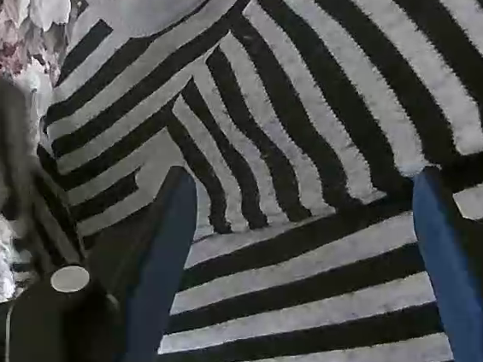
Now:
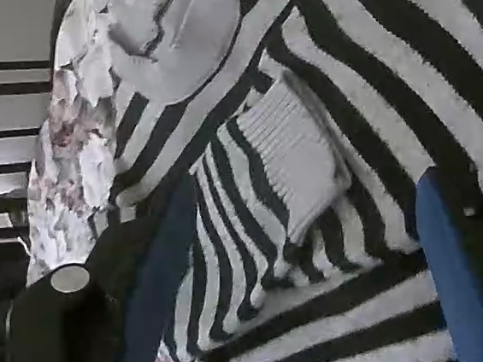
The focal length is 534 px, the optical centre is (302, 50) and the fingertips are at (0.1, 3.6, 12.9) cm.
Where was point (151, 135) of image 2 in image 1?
[102, 67]
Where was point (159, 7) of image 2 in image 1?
out of view
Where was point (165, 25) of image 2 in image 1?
out of view
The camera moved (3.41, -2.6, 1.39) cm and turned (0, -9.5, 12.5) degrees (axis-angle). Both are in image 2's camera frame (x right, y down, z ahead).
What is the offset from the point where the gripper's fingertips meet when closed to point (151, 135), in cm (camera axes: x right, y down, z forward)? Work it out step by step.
Same point in image 1: (102, 67)
Lens distortion: noticeable, but triangulation still works here
Without the rotation = (102, 67) rotated by (0, 9.5, -12.5) degrees = (205, 98)
Shift in x = 205 - 151 = 54 px
Pixels from centre = 205 - 302 = -97 px
Depth = (focal length * move right - pixels from centre * move ahead) / shift = (534 * 3.41 - (-97) * 1.39) / 54 = (1820.94 - (-134.83)) / 54 = 1955.77 / 54 = 36.2 cm
Right of the camera ~ -10.7 cm
Down from the camera ~ 6.0 cm
Offset = (right, down, depth) - fingertips = (-10.7, 6.0, 36.2) - (0.1, 3.6, 12.9) = (-10.8, 2.4, 23.3) cm
Would the fingertips close on that exact spot? no
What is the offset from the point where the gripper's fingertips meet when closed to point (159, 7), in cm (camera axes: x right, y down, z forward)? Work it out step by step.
Same point in image 1: out of view, so can't triangulate
Depth ~ 31.5 cm
Right of the camera ~ -8.7 cm
Down from the camera ~ -2.6 cm
Offset = (right, down, depth) - fingertips = (-8.7, -2.6, 31.5) - (0.1, 3.6, 12.9) = (-8.8, -6.2, 18.6) cm
Would the fingertips close on that exact spot? no
